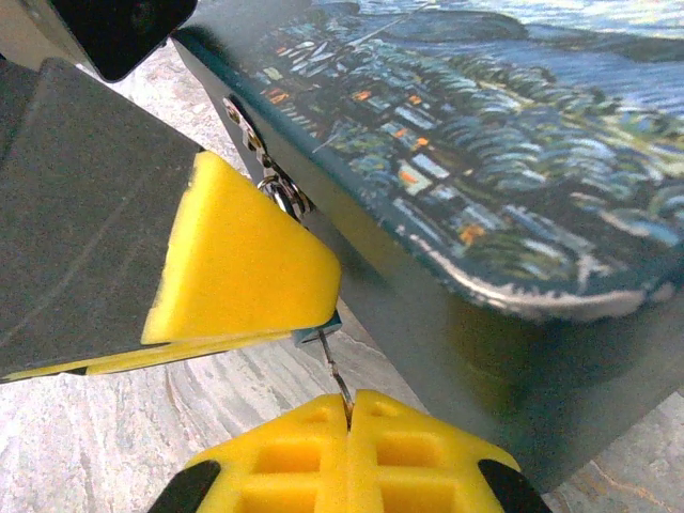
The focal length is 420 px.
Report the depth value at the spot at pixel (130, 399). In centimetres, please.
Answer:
21.2 cm
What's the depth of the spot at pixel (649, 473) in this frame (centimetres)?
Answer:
11.1 cm
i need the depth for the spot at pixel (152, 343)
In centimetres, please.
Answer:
6.6 cm
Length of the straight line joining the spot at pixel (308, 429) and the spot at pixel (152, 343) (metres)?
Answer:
0.031 m
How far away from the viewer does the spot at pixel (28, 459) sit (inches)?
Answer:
8.8 in
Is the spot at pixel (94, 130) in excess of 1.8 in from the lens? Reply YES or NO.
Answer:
YES
